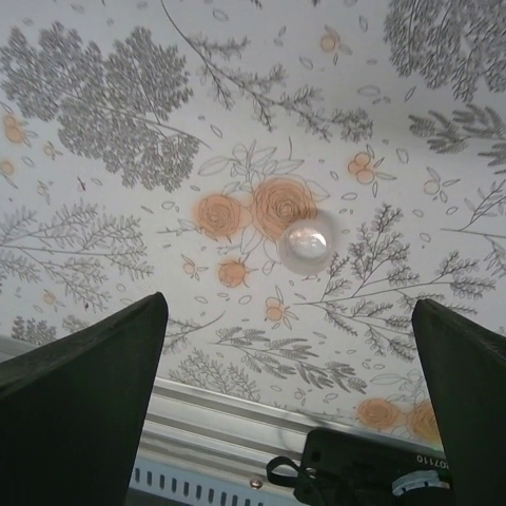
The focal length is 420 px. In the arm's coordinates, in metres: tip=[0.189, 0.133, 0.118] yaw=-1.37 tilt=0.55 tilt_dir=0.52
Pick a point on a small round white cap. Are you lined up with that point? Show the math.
Small round white cap: pixel (306, 242)
Going straight down, the gripper lands at: (326, 223)
Gap right in the image: about -0.013 m
Gap up in the image: about -0.013 m
Image right, in the arm's axes = (cos(yaw), sin(yaw)) = (cos(-1.37), sin(-1.37)) = (0.199, -0.980)
Image up, in the arm's axes = (-sin(yaw), cos(yaw)) = (0.980, 0.199)
Move = gap right * image right + gap up * image up = -0.013 * (0.199, -0.980) + (-0.013) * (0.980, 0.199) = (-0.015, 0.010) m
New position = tip + move = (0.189, 0.133) + (-0.015, 0.010) = (0.174, 0.143) m
Length of the move = sqrt((-0.015)^2 + 0.010^2) = 0.018 m
Lined up (within 0.02 m)? 0.018 < 0.02, so yes
